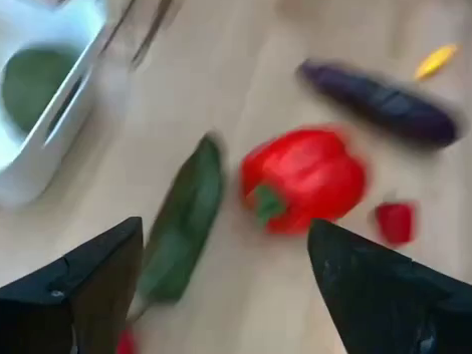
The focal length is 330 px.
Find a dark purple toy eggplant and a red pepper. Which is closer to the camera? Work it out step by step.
Dark purple toy eggplant: at (403, 112), depth ~ 29.8 cm
Red pepper: at (302, 174), depth ~ 21.3 cm
Compare the depths: 21.3 < 29.8
Closer to the camera: red pepper
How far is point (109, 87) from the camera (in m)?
0.278
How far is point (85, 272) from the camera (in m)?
0.069
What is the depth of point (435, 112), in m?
0.299
